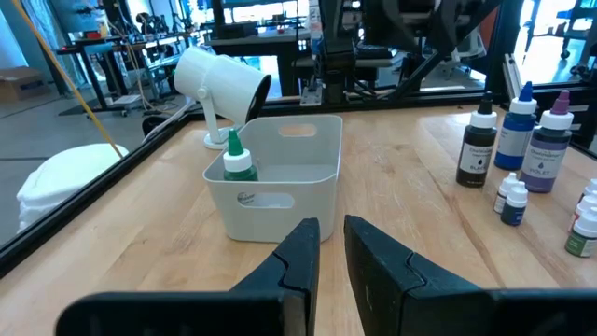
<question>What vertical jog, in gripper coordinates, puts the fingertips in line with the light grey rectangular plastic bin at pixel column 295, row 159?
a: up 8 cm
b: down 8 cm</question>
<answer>b</answer>
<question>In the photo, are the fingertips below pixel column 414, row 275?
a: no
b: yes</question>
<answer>a</answer>
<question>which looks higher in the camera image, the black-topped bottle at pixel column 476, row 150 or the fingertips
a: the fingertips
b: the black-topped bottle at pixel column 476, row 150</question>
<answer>b</answer>
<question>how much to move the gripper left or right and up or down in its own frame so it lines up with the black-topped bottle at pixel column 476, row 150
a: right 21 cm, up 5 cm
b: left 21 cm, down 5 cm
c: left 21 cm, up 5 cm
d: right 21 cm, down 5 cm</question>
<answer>d</answer>
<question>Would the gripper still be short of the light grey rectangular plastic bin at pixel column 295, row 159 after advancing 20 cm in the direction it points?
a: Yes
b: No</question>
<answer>a</answer>
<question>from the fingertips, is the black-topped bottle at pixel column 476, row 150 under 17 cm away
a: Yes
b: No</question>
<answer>b</answer>
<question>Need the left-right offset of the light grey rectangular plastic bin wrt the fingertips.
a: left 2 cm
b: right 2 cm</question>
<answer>a</answer>
